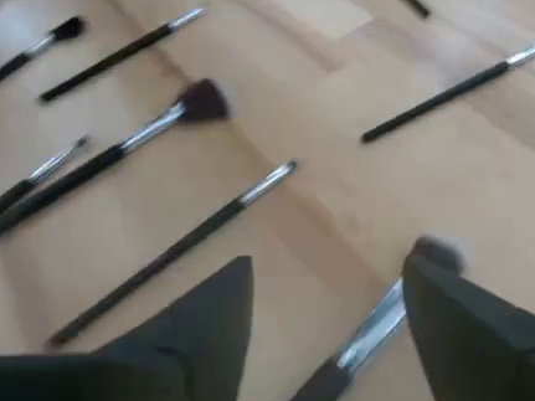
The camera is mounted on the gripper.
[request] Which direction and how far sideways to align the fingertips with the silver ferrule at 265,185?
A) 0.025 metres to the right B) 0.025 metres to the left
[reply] B
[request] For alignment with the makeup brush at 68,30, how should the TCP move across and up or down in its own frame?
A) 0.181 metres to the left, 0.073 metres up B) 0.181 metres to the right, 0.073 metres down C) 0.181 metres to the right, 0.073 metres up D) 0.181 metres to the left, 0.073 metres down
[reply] A
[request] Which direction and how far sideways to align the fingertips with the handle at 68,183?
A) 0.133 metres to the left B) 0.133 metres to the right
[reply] A
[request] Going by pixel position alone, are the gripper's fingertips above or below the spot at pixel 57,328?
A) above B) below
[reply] A
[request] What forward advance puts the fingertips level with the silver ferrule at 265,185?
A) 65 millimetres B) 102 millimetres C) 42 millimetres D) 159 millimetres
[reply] B
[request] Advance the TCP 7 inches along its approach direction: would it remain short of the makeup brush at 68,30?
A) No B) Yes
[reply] B
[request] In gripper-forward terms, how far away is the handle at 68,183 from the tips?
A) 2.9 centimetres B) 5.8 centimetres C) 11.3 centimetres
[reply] C
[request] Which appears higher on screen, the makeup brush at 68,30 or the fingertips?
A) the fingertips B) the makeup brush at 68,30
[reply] B
